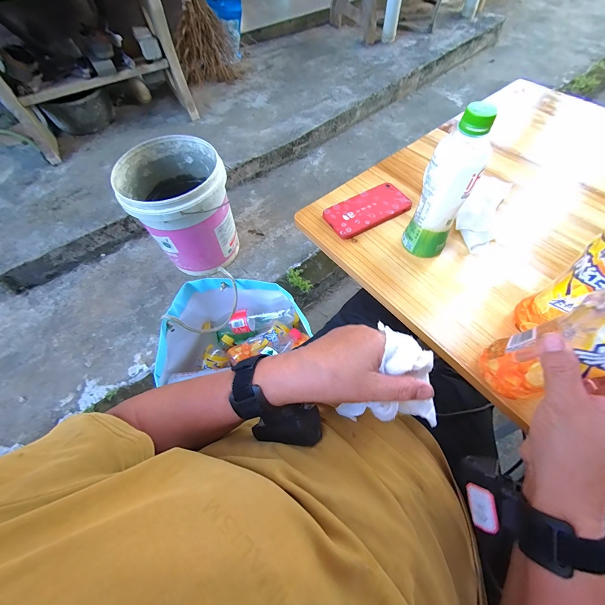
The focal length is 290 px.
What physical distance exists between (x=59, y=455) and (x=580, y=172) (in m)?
0.788

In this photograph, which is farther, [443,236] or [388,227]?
[388,227]

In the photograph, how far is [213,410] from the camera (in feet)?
0.863

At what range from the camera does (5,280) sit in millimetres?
1026

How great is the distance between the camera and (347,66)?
1612 mm

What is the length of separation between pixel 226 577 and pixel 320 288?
88.5cm

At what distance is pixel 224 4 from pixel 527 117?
1657 mm

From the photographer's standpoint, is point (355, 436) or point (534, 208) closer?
point (355, 436)

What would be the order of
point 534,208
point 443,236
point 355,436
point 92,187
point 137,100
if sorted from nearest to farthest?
point 355,436, point 443,236, point 534,208, point 92,187, point 137,100

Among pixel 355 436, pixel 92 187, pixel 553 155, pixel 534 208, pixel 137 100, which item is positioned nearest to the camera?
pixel 355 436

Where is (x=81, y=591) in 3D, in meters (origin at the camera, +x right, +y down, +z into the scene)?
(-0.095, 0.125, 0.125)

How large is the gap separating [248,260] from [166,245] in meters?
0.291

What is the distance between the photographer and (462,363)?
1.129 feet

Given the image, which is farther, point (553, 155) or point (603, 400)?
point (553, 155)

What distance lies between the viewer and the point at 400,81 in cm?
154.2

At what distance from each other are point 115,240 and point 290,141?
0.854 metres

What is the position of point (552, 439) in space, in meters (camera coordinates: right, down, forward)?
(0.189, 0.103, 0.218)

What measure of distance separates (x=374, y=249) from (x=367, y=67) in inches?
67.95

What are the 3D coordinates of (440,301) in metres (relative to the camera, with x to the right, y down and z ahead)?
(0.185, -0.001, 0.388)

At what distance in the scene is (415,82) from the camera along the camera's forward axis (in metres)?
1.627

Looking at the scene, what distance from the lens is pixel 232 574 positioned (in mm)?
156

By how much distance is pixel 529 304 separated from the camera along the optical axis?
338mm

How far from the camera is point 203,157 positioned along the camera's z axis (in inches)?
36.67
